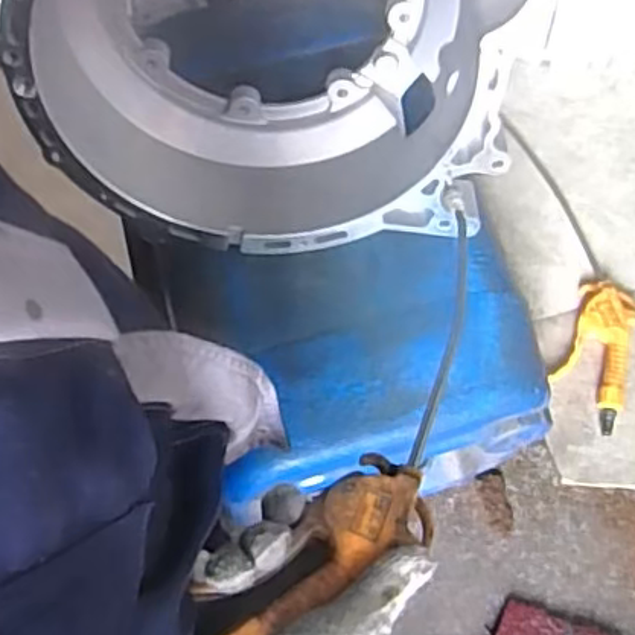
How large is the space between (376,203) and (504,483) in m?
0.344

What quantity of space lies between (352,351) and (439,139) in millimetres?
172

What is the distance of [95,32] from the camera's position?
0.631 meters

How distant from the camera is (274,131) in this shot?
2.380 feet

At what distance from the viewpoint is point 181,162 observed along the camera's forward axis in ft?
2.304

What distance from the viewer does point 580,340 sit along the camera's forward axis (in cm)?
87.7

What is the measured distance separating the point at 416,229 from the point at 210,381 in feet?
1.074

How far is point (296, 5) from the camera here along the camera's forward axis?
808 millimetres

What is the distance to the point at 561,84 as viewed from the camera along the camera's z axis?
1.022 metres

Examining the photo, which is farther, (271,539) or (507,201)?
(507,201)

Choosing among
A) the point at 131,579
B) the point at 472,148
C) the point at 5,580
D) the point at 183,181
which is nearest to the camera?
the point at 5,580

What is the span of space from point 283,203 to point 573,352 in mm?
361

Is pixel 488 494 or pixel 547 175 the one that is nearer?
pixel 488 494

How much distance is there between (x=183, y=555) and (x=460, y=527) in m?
0.549

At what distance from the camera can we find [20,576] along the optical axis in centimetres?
19.7

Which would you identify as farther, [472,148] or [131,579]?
[472,148]

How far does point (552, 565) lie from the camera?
821 mm

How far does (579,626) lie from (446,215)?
41.5 cm

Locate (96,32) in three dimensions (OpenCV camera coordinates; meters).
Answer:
(-0.159, -0.206, 0.632)

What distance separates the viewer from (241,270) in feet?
2.291

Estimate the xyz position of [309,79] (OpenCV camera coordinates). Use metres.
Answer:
(-0.006, -0.212, 0.769)

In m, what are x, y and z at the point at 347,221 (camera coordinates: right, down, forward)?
(0.024, -0.075, 0.670)

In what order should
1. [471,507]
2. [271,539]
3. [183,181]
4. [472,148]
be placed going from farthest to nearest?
1. [471,507]
2. [183,181]
3. [472,148]
4. [271,539]
